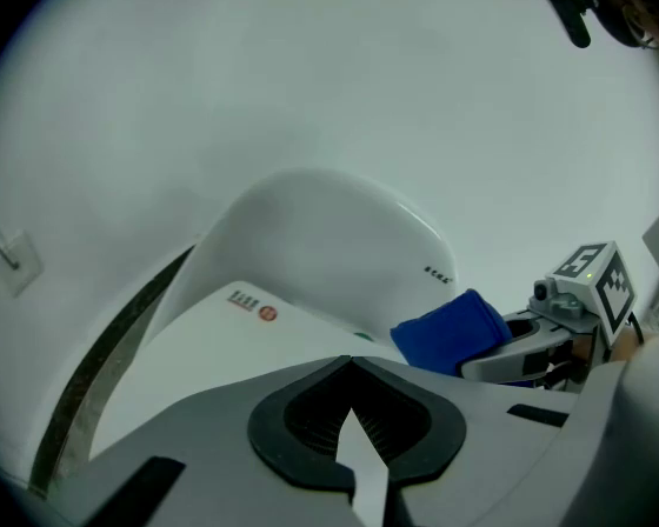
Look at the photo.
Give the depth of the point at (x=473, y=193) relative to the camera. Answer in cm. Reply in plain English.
From where the picture was taken, the point at (x=473, y=193) is about 42.5cm away.
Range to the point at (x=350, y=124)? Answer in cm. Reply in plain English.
The point at (x=350, y=124) is at a depth of 39.9cm.
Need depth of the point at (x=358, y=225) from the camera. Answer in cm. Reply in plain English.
In this image, the depth of the point at (x=358, y=225) is roughly 23.7cm.
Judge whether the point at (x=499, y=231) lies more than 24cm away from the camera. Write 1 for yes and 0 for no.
1
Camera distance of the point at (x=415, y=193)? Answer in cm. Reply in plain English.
In this image, the depth of the point at (x=415, y=193) is roughly 47.1cm.
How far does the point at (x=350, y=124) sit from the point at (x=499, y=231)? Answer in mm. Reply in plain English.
As the crow flies, the point at (x=499, y=231) to the point at (x=350, y=124) is 604mm.
